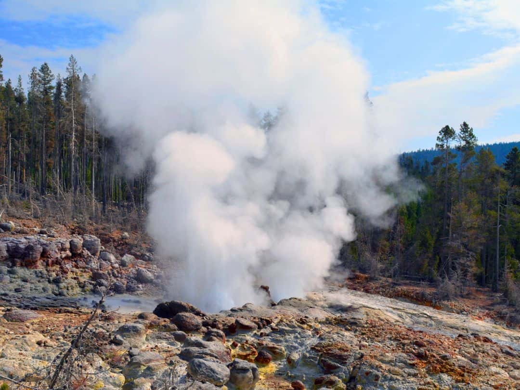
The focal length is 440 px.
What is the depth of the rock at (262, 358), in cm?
935.9
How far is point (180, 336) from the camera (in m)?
9.898
